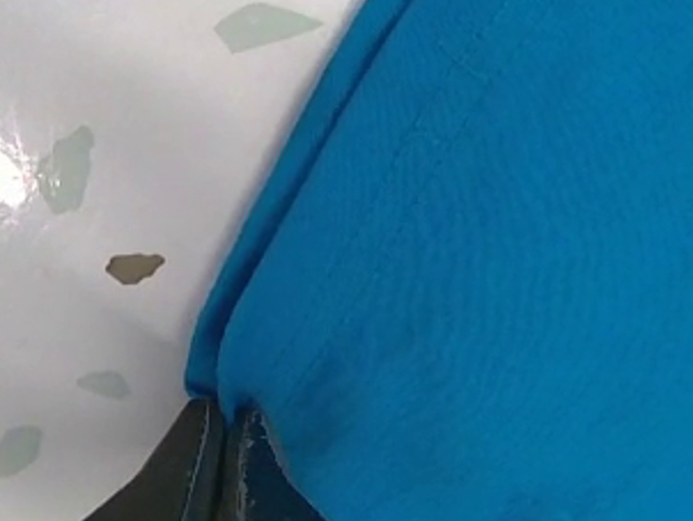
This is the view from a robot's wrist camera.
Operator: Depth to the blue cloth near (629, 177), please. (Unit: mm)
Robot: 149
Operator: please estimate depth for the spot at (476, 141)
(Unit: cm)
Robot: 14.2
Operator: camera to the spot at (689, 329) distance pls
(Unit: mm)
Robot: 159
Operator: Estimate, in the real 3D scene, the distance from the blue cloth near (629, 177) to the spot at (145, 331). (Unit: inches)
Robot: 3.2
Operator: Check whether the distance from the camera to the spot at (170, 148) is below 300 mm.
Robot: yes
